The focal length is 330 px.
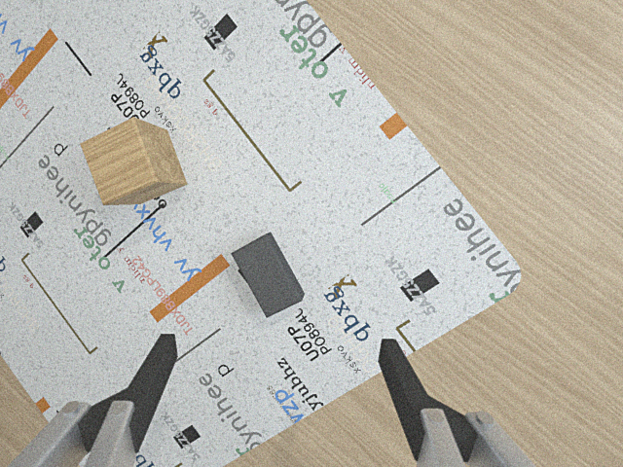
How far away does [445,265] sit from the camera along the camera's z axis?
0.733ft

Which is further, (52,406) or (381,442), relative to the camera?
(52,406)

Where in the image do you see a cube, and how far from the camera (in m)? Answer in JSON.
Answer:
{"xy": [132, 162], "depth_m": 0.191}

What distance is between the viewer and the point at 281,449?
251 mm

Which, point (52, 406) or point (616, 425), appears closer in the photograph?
point (616, 425)

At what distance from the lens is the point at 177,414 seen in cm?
25.5

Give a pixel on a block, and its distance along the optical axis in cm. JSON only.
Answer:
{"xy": [269, 274], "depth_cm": 21.5}

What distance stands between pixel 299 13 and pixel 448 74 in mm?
103

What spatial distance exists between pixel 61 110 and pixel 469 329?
0.340 metres

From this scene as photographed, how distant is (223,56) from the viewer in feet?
0.726

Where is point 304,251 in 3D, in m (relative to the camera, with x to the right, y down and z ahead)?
(-0.006, 0.013, 0.231)

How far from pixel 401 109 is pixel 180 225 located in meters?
0.174

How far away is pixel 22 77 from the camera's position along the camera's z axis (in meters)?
0.237

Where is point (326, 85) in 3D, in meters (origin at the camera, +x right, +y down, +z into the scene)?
(0.009, -0.098, 0.217)

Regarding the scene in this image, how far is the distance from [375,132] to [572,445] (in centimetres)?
23.8

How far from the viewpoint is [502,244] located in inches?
8.61

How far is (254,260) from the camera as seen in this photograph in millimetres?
215

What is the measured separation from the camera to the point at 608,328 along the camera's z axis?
0.723 ft
